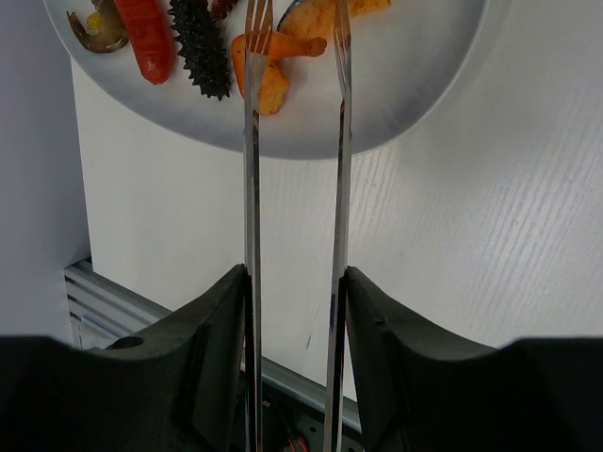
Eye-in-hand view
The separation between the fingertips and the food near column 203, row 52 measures 177 mm.
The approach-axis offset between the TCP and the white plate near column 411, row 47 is 130 mm.
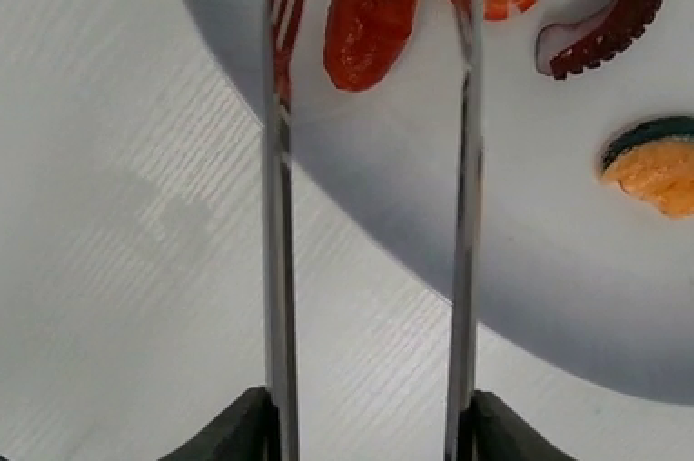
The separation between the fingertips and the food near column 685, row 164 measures 170 mm.
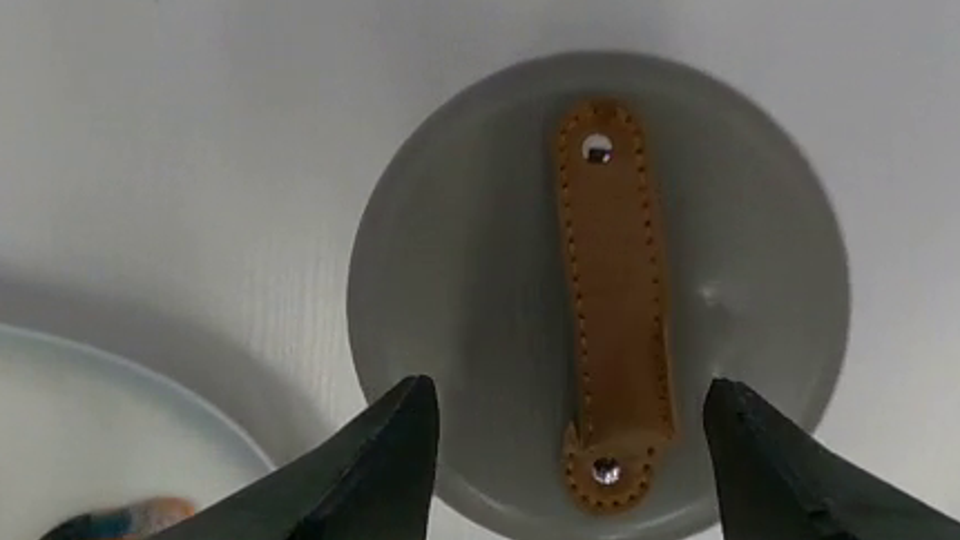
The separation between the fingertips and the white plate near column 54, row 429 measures 273 mm.
